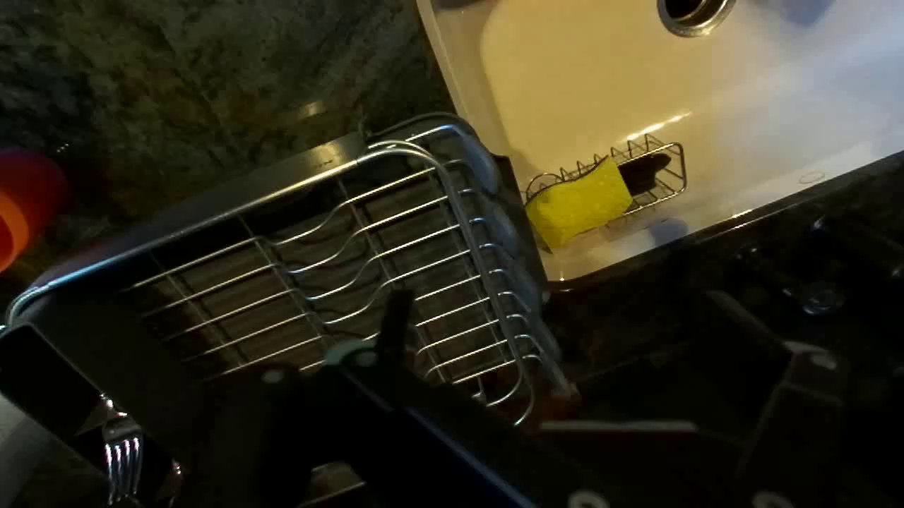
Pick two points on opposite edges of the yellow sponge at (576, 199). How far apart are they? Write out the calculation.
Actual span: about 6.7 cm
Opposite edges: (567, 181), (591, 229)
Span in the image = sqrt((591 - 567)^2 + (229 - 181)^2) = 54 px
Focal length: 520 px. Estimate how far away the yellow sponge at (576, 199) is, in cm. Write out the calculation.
Depth = focal length * actual span / span in the image = 520 * 6.7 / 54 = 64.5 cm
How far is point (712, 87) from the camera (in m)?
0.744
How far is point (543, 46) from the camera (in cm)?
68.7
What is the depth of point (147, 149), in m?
0.446
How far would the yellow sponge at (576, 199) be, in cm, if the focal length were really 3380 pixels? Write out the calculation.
Depth = focal length * actual span / span in the image = 3380 * 6.7 / 54 = 419.4 cm
